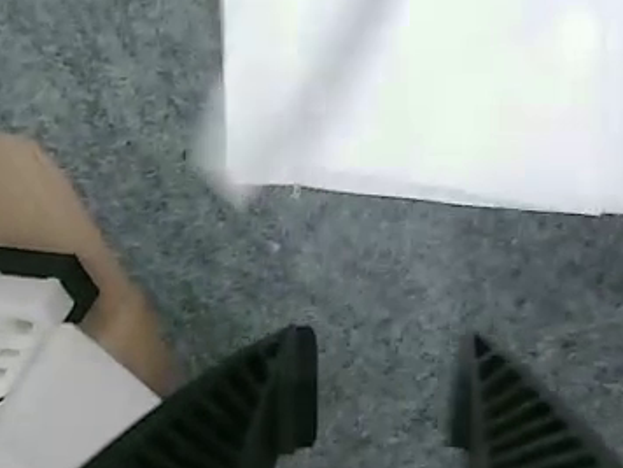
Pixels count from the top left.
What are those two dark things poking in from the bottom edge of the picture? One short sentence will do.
They are the black, ridged fingers of the gripper.

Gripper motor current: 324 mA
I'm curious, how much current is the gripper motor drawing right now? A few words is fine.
It's drawing 324 mA.

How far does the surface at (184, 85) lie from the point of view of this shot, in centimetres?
Around 19.7 cm

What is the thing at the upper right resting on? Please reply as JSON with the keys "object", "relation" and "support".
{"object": "white sheet-like item", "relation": "on", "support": "grey speckled surface"}

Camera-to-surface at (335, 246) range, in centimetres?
Around 21.2 cm

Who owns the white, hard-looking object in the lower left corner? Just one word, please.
Unknown

